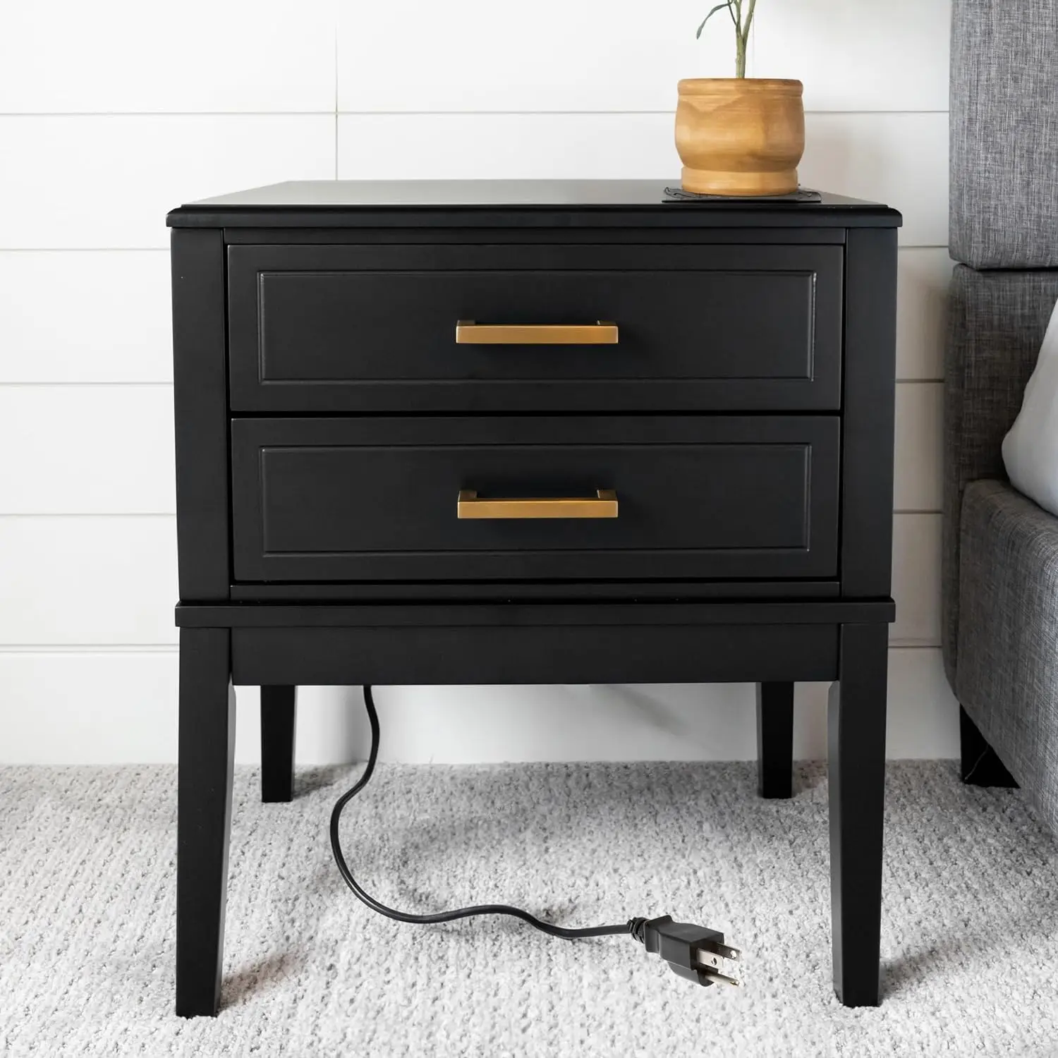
Any idea how wide the black nightstand located at column 530, row 473 is? Use meters. Reply in plain English.

Just about 0.51 metres.

Jaw opening for the wooden plant pot located at column 740, row 135? Use meters. Reply in plain English.

Maybe 0.09 metres.

Give an estimate of the overall length of the upper drawer located at column 626, row 287. Use meters. Reply in plain English.

Roughly 0.43 metres at its longest.

how far is it the upper drawer located at column 626, row 287 to the black nightstand located at column 530, row 473
Use meters. Reply in plain English.

Just about 0.15 metres.

depth of the wooden plant pot located at column 740, row 135
Use meters. Reply in plain English.

Depth: 1.43 metres.

